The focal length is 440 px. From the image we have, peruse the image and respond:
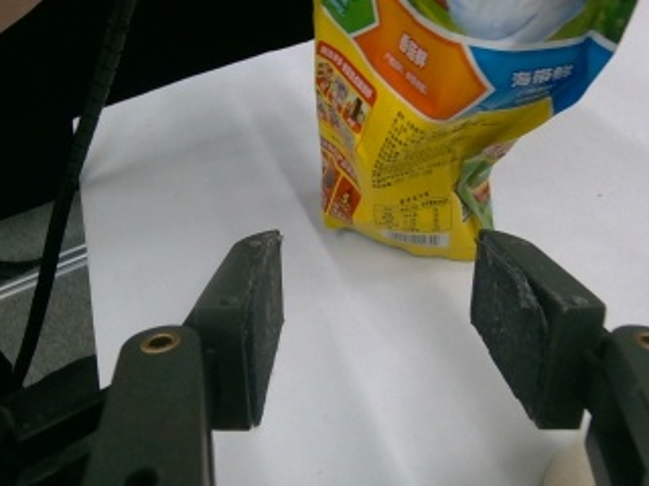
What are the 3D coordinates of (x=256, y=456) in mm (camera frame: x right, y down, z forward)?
(-28, 89, 184)

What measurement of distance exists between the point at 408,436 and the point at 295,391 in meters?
0.053

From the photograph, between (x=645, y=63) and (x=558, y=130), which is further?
(x=645, y=63)

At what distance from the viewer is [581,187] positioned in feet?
0.813

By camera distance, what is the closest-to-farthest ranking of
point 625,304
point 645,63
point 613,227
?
point 625,304, point 613,227, point 645,63

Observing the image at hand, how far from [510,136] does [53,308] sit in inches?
47.79

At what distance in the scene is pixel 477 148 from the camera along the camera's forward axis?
0.179m

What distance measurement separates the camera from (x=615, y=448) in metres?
0.062

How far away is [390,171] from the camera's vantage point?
0.182 m

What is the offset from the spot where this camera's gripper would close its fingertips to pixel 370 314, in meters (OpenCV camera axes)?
(0.009, 0.029, 0.106)

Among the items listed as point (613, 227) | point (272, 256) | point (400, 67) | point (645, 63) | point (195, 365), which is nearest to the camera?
point (195, 365)

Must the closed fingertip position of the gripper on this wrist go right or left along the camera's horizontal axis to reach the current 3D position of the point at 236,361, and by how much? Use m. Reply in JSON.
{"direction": "left", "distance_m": 0.029}

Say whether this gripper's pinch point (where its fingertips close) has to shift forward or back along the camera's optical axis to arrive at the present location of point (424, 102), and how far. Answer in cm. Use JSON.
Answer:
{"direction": "forward", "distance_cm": 3.7}

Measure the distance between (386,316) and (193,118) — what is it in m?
0.234

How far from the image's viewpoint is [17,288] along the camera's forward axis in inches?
45.42

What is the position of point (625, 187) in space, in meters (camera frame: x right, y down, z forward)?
(0.173, -0.032, 0.243)

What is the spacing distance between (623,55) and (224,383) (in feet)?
1.283

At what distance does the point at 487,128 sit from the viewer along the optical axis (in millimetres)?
160

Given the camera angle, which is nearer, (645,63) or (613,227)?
(613,227)

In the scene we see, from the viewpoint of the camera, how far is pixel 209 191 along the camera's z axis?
0.973 feet

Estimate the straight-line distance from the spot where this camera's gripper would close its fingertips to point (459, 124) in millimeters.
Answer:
72

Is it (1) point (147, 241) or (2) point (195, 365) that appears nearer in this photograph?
(2) point (195, 365)

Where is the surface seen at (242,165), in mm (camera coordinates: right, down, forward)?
(-56, -54, 309)

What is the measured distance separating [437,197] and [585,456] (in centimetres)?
11.7

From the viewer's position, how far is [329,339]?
0.700 ft

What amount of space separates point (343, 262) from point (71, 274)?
1.150 metres

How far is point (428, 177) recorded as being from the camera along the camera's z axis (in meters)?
0.190
